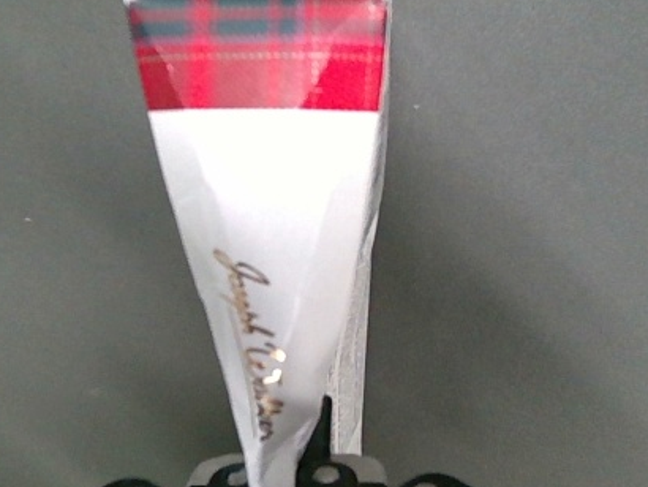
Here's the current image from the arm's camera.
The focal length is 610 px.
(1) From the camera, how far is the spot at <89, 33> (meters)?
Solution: about 0.205 m
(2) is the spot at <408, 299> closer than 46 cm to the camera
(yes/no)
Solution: yes
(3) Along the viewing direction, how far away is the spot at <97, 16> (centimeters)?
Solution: about 20.3 cm
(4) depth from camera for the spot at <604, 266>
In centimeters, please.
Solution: about 20.1 cm
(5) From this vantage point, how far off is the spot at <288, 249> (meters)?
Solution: about 0.098 m
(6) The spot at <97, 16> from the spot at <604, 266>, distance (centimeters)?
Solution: about 18.8 cm
